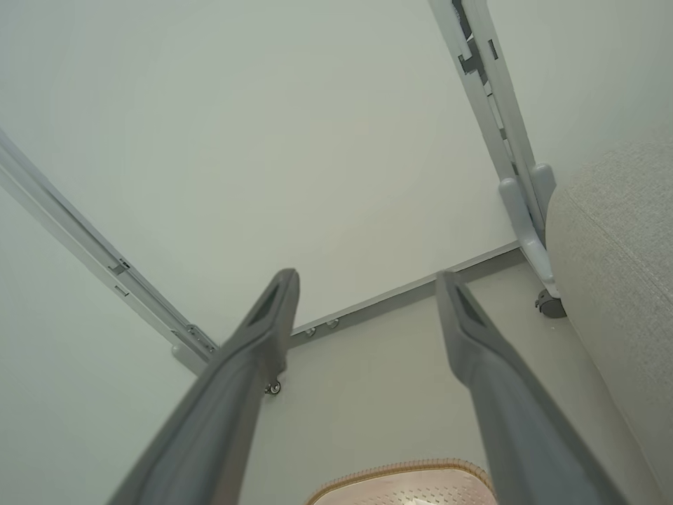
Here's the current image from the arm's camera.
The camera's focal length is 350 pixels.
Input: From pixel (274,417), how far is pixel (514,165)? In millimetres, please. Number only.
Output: 839
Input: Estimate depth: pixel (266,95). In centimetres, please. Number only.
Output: 70
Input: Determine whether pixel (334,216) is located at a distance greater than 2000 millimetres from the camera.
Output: Nope
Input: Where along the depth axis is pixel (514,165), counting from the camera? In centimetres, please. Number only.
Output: 70
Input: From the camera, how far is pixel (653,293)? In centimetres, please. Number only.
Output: 26
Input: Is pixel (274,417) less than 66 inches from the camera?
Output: Yep
